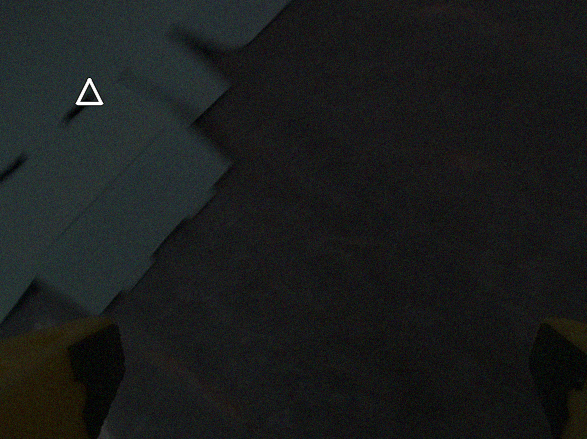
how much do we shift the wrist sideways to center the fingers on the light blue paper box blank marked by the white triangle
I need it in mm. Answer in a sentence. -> I need to move sideways to line up with the light blue paper box blank marked by the white triangle, and the move is 128 millimeters to the left.
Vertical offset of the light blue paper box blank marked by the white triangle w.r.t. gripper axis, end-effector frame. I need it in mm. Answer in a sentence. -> To line the gripper up with the light blue paper box blank marked by the white triangle in its own frame, it must move 20 millimeters up.
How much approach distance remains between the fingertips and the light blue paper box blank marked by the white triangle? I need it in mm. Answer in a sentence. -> Along where the gripper points, the separation between its tips and the light blue paper box blank marked by the white triangle is 151 millimeters.
